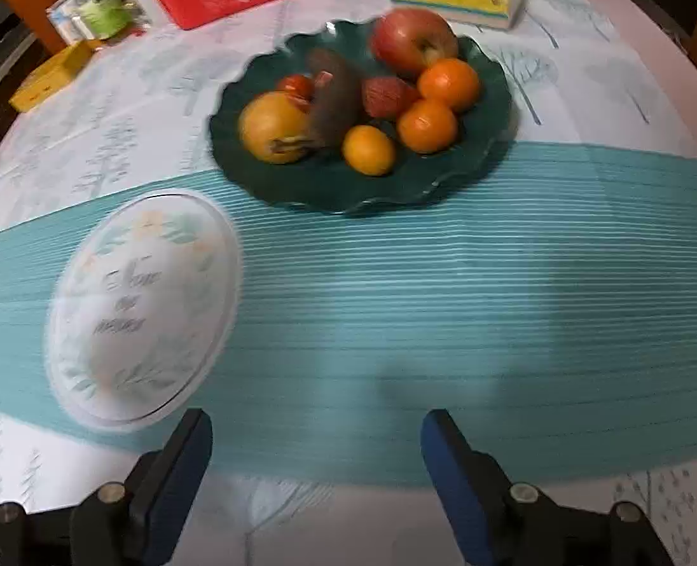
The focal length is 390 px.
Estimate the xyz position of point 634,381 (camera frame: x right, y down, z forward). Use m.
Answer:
(0.169, 0.053, 0.177)

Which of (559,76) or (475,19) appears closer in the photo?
(559,76)

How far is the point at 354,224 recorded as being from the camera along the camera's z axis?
0.831ft

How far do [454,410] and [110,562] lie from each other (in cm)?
17.8

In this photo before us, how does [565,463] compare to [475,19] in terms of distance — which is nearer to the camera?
[565,463]

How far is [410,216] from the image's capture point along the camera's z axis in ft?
0.813

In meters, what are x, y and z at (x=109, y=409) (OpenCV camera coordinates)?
(-0.171, 0.089, 0.230)

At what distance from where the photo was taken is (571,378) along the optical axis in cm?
18.7

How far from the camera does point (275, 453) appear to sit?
0.657 ft

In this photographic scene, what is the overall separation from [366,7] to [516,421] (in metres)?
0.457

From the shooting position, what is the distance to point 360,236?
248mm

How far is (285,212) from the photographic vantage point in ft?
0.882

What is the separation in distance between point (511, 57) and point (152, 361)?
40.3 centimetres

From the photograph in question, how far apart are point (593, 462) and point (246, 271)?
0.804ft

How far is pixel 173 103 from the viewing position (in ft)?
1.213

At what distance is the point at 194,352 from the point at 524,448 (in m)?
0.208

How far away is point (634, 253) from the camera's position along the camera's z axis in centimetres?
20.8

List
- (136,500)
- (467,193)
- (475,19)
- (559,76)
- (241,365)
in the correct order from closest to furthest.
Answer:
(136,500) → (241,365) → (467,193) → (559,76) → (475,19)

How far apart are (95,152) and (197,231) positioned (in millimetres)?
237

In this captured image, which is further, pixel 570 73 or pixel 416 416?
pixel 570 73

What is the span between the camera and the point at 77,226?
32.0cm

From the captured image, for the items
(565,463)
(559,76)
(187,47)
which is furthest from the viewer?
(187,47)

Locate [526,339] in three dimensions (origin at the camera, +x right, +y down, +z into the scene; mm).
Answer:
(101, 30, 202)
